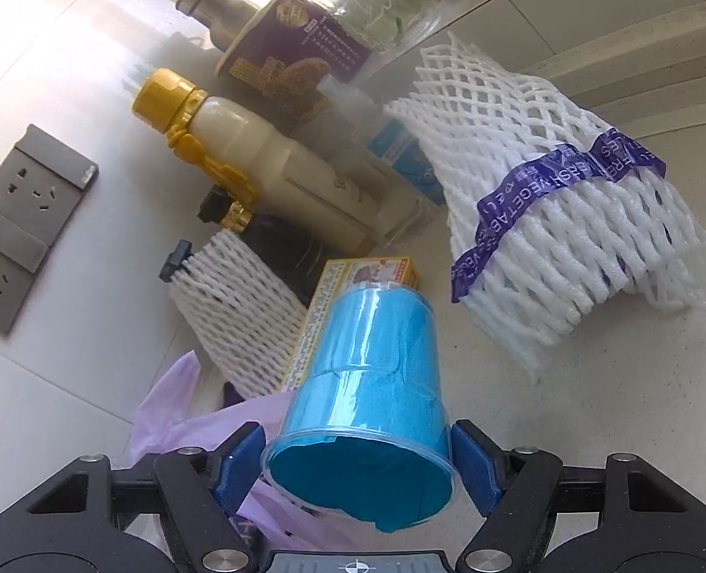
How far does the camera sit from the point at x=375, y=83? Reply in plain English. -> The camera is separated from the point at x=375, y=83 by 31.7 centimeters.
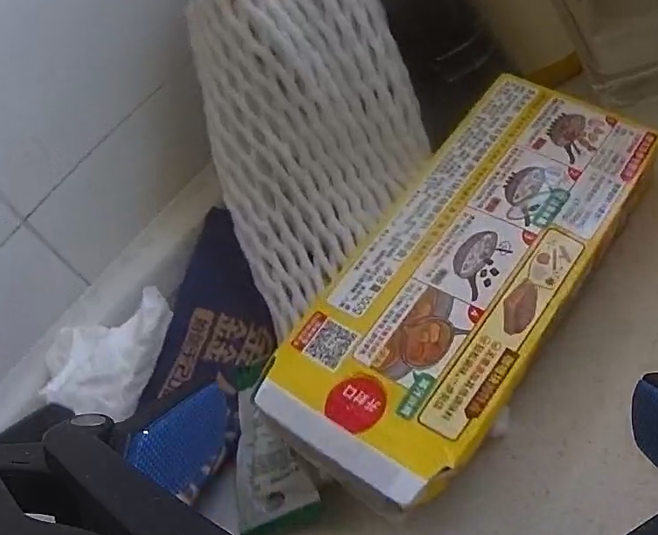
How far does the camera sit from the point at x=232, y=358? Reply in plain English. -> The camera is separated from the point at x=232, y=358 by 27.0 centimeters.
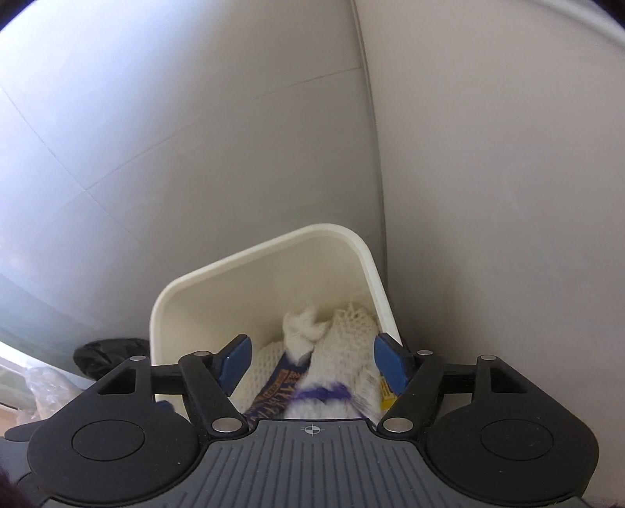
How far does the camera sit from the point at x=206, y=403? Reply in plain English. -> The camera is separated from the point at x=206, y=403 by 6.3 centimeters.
